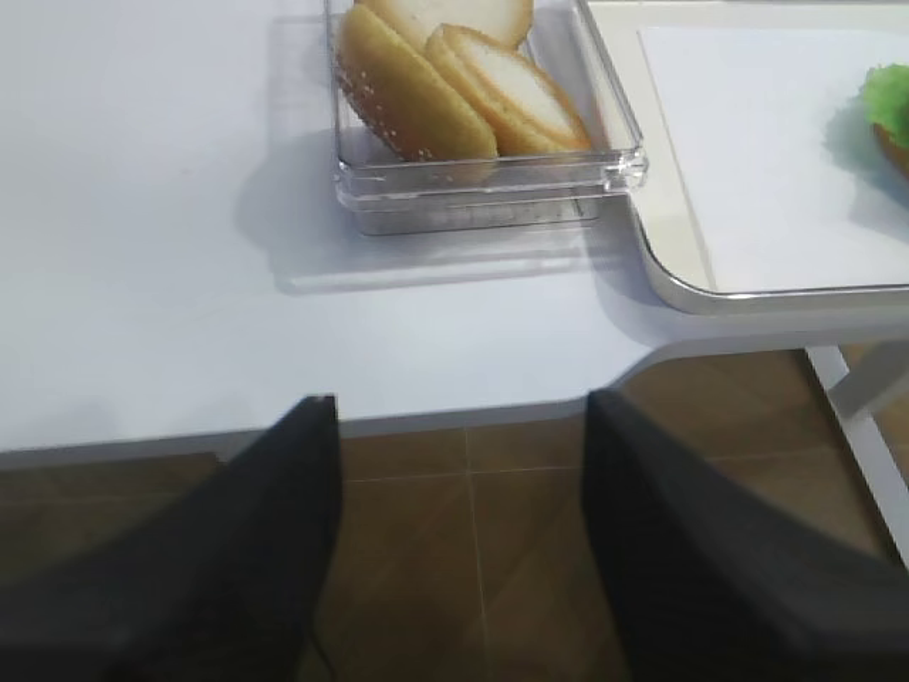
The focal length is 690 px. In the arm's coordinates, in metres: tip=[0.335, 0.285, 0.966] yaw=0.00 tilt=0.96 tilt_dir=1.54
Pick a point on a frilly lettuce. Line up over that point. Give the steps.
Frilly lettuce: at (885, 93)
Where the gripper would land: (436, 620)
Offset right in the picture ≈ 0.237 m
Offset up in the picture ≈ 0.256 m
Picture right, in the arm's axes = (cos(yaw), sin(yaw)) = (cos(0.00), sin(0.00)) = (1.000, 0.000)
Picture up, in the arm's axes = (-sin(yaw), cos(yaw)) = (0.000, 1.000)
Move = offset right × picture right + offset up × picture up = 0.237 × (1.000, 0.000) + 0.256 × (0.000, 1.000) = (0.237, 0.256) m
Target = tip + move = (0.335, 0.285) + (0.237, 0.256) = (0.572, 0.541) m
Length of the move = √(0.237² + 0.256²) = 0.349 m
Already lined up (within 0.02 m)? 0.349 ≥ 0.02, so no
